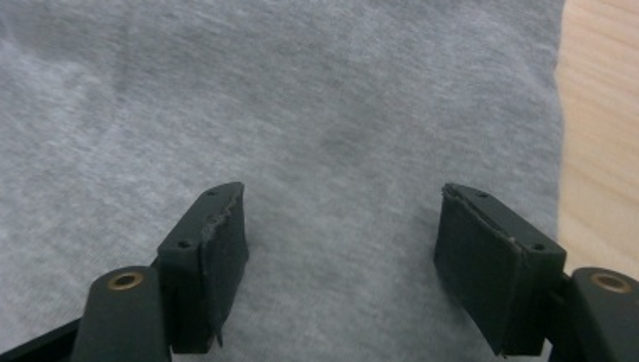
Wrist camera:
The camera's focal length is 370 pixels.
| measured depth of the spot at pixel (569, 340) | 6.4 cm |
| camera range to the spot at pixel (570, 138) | 13.1 cm |
| camera-to-spot at pixel (115, 278) distance | 6.3 cm |
| the spot at pixel (81, 266) camera range | 9.1 cm |
| Euclidean distance the spot at pixel (253, 261) to the spot at pixel (81, 266) | 4.4 cm |
| depth of the spot at pixel (300, 354) | 10.0 cm |
| depth to the spot at pixel (633, 46) | 15.1 cm |
